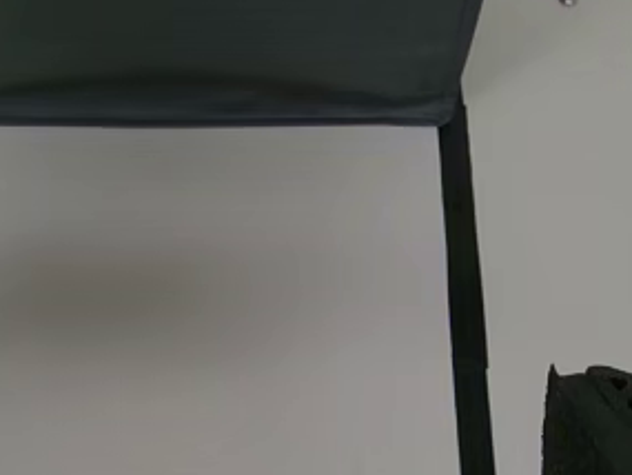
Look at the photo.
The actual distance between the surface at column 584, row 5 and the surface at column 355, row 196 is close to 22.4 cm.
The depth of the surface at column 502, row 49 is 58.2 cm.
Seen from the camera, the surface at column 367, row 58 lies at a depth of 50.0 cm.
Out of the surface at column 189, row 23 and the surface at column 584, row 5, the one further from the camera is the surface at column 584, row 5.
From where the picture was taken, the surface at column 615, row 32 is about 59.6 cm away.
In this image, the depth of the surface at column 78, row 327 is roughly 46.6 cm.
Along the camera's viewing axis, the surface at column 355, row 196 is 51.8 cm out.
